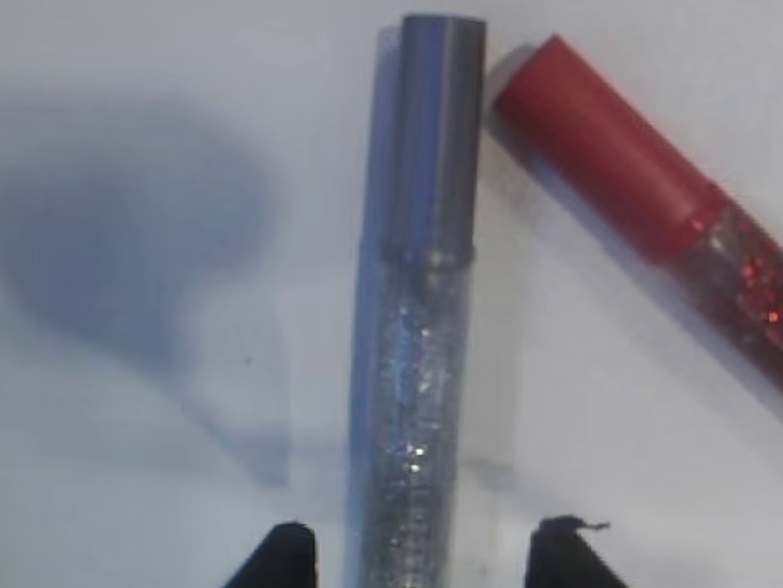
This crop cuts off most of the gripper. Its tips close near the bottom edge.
- How should I move — left/right, up/down — so the gripper aims at the silver glue pen at <413, 438>? In m, please.
- left: 0.001 m, then up: 0.015 m
